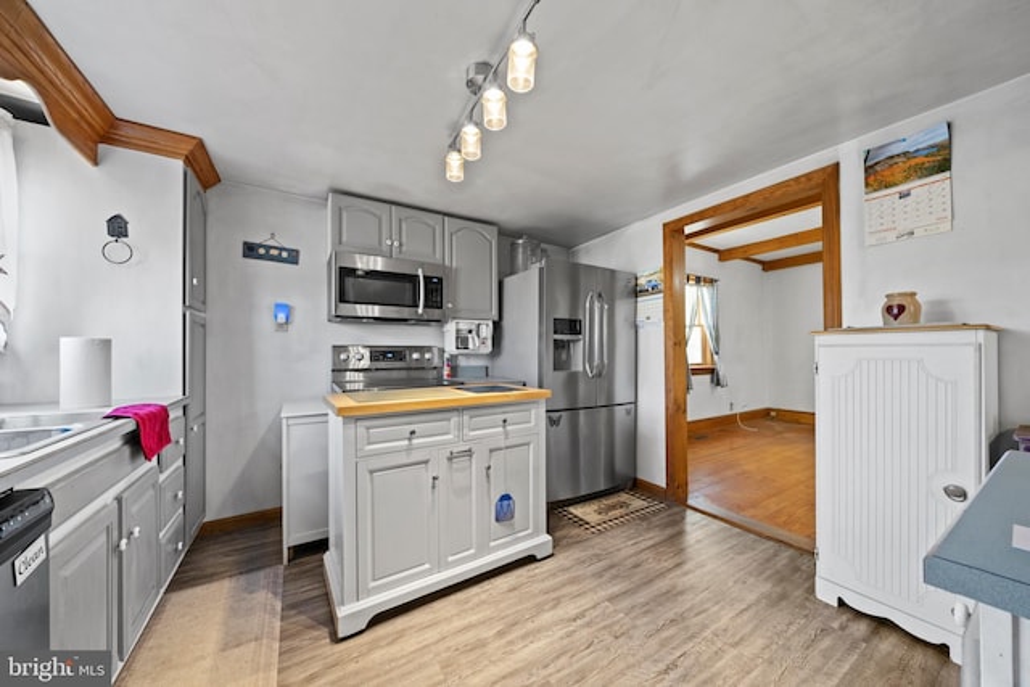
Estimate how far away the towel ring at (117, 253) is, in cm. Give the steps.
Edge pixels: (100, 252), (134, 252)
Actual size ≈ 16.9 cm
Apparent size = 134 − 100 = 34 px
Focal length ≈ 380 px
Depth = focal length × actual size ÷ apparent size = 380 × 16.9 ÷ 34 = 188.9 cm
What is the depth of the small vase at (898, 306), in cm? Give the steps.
Edge pixels: (881, 309), (921, 309)
Actual size ≈ 18.2 cm
Apparent size = 921 − 881 = 40 px
Depth = focal length × actual size ÷ apparent size = 380 × 18.2 ÷ 40 = 172.9 cm
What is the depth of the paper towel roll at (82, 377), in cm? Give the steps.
Edge pixels: (85, 337), (85, 409)
Actual size ≈ 28.7 cm
Apparent size = 409 − 337 = 72 px
Depth = focal length × actual size ÷ apparent size = 380 × 28.7 ÷ 72 = 151.5 cm
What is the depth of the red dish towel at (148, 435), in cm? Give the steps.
Edge pixels: (112, 408), (159, 454)
Actual size ≈ 25.4 cm
Apparent size = √((159 − 112)² + (454 − 408)²) = 66 px
Depth = focal length × actual size ÷ apparent size = 380 × 25.4 ÷ 66 = 146.2 cm
